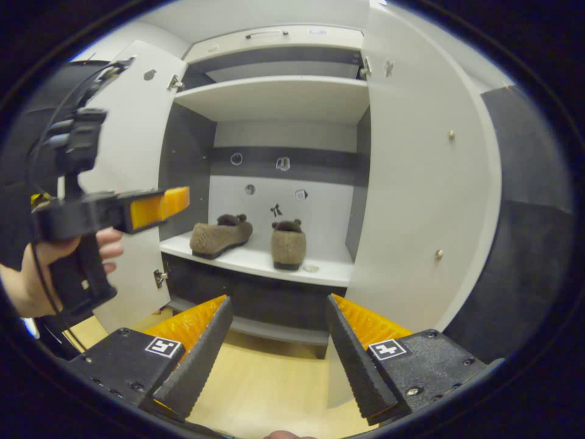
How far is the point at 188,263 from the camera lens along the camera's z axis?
527 mm

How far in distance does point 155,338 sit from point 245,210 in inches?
23.62

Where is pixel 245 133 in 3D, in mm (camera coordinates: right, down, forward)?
(-157, -335, 603)

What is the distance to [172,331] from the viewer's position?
0.077 metres

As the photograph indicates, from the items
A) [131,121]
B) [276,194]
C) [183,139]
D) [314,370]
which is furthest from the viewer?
[276,194]

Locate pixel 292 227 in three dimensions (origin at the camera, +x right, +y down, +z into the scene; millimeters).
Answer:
(1, 20, 419)

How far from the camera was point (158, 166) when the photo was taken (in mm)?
385

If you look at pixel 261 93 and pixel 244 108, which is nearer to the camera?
pixel 261 93

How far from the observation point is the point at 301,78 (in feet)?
0.988

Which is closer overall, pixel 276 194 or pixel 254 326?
pixel 254 326

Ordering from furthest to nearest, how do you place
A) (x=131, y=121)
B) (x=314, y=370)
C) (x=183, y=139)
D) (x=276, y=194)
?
(x=276, y=194)
(x=183, y=139)
(x=314, y=370)
(x=131, y=121)

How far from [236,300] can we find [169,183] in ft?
1.335

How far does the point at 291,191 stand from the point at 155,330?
56.9 centimetres

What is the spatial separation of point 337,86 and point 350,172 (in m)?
0.313

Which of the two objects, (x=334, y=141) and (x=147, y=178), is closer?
(x=147, y=178)

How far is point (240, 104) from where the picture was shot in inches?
17.62

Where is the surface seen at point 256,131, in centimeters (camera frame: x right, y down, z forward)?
(-11.8, -33.9, 59.6)

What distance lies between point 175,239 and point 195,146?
336mm

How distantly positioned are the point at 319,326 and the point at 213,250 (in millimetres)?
322

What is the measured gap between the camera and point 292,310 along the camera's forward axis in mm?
475

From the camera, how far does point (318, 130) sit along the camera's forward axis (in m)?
0.564

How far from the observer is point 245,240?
19.83 inches

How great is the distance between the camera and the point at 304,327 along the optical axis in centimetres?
40.5
